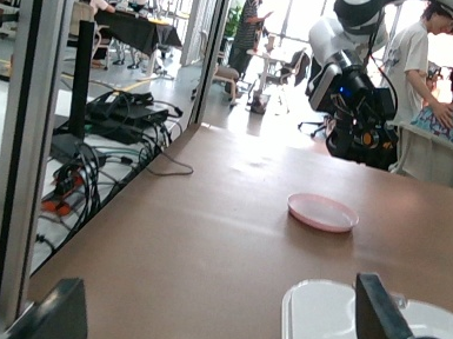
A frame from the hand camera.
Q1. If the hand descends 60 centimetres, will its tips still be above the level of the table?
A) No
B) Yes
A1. A

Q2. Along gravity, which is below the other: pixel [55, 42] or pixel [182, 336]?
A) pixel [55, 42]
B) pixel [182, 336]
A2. B

